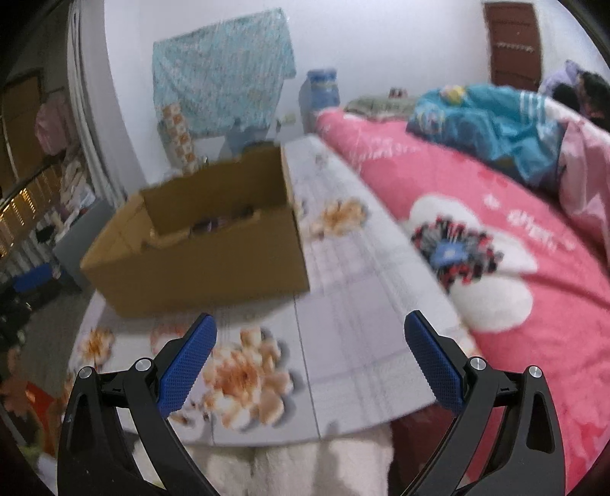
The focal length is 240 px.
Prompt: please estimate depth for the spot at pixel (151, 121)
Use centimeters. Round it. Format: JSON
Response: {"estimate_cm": 150}

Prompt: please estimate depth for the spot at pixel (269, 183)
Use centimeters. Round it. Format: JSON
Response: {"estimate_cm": 40}

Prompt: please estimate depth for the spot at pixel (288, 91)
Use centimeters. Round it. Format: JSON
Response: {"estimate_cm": 173}

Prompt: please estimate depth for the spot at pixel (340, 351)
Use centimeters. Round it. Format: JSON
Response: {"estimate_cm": 21}

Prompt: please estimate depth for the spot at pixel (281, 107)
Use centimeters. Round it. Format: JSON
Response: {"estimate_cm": 182}

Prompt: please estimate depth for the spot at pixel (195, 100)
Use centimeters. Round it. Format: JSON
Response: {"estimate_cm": 160}

